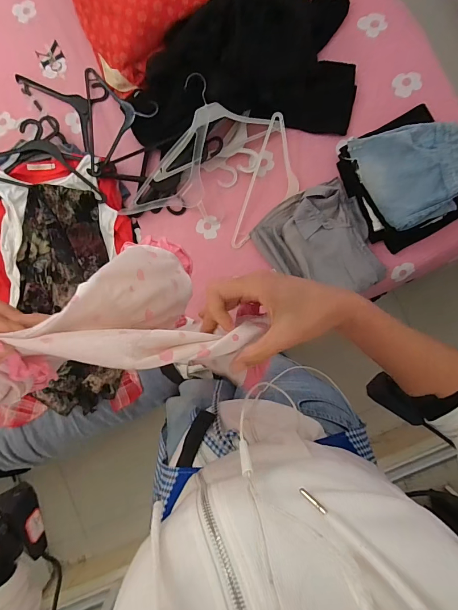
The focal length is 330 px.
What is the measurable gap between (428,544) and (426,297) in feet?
6.253

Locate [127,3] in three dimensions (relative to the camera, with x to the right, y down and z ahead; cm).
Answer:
(-26.7, -79.3, 83.6)

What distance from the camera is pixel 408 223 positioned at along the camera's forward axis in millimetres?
788

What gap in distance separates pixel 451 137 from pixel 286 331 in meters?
0.813

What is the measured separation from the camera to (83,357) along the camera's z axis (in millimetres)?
231

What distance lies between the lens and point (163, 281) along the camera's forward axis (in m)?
0.376

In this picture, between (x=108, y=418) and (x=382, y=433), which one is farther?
(x=382, y=433)

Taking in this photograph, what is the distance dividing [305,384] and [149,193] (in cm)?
69.4

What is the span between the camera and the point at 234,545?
22.2 centimetres

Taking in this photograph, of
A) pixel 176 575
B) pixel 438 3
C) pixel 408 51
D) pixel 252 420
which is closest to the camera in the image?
pixel 176 575

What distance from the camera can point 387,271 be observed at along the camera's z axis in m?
0.936

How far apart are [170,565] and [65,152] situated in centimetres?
103.9

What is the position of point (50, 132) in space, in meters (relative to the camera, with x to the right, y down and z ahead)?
(-0.513, -0.502, 0.940)

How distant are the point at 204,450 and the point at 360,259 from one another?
2.146 feet

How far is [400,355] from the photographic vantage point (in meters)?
0.325

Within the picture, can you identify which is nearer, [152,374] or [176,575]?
[176,575]

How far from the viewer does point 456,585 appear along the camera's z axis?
0.165 meters

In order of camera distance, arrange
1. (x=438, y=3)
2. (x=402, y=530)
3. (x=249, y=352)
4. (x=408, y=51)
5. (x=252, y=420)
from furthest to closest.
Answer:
1. (x=438, y=3)
2. (x=408, y=51)
3. (x=252, y=420)
4. (x=249, y=352)
5. (x=402, y=530)

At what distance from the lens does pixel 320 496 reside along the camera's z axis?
8.54 inches

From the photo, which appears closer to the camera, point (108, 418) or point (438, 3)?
point (108, 418)

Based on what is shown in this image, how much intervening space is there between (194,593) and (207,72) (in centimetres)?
101.6

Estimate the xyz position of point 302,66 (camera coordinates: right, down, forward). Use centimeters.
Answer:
(19.5, -63.3, 84.9)

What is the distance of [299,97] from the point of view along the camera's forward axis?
90.3cm
